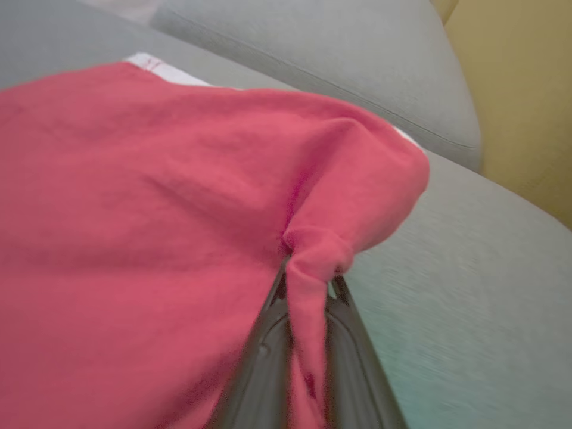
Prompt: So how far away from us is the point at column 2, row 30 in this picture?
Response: ~21.2 cm

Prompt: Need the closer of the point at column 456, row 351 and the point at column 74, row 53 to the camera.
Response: the point at column 456, row 351

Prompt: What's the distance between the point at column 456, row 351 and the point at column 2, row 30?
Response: ~35.3 cm

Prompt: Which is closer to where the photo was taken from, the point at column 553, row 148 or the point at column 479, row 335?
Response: the point at column 479, row 335

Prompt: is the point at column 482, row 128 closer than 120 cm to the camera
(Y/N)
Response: Y

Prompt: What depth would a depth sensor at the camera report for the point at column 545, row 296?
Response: ~19.5 cm

